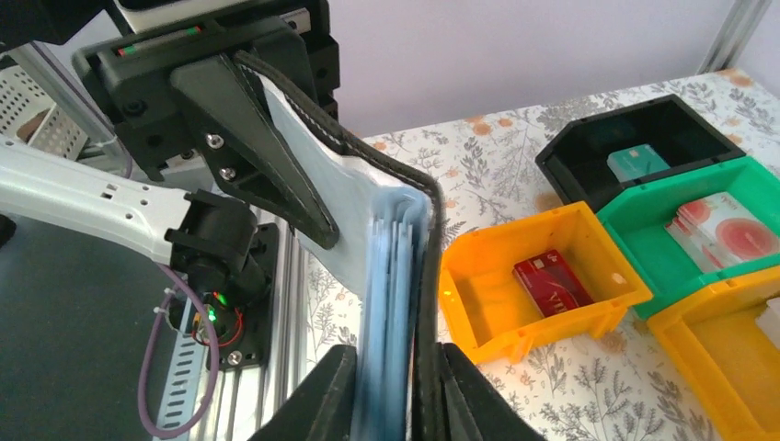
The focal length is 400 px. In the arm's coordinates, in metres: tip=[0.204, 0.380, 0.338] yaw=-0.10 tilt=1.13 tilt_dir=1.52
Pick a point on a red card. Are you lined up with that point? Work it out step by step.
Red card: at (545, 276)
Where the gripper would land if lowered vertically: (399, 364)
Error right in the picture ≈ 0.127 m
Error up in the picture ≈ 0.197 m
Picture right, in the arm's axes = (cos(yaw), sin(yaw)) = (cos(-0.10), sin(-0.10)) = (0.995, -0.100)
Picture up, in the arm's axes = (-sin(yaw), cos(yaw)) = (0.100, 0.995)
Move = error right × picture right + error up × picture up = 0.127 × (0.995, -0.100) + 0.197 × (0.100, 0.995) = (0.146, 0.183) m
New position = tip + move = (0.204, 0.380) + (0.146, 0.183) = (0.350, 0.563) m
Distance to move = √(0.146² + 0.183²) = 0.234 m
Lined up (within 0.02 m)? 0.234 ≥ 0.02, so no
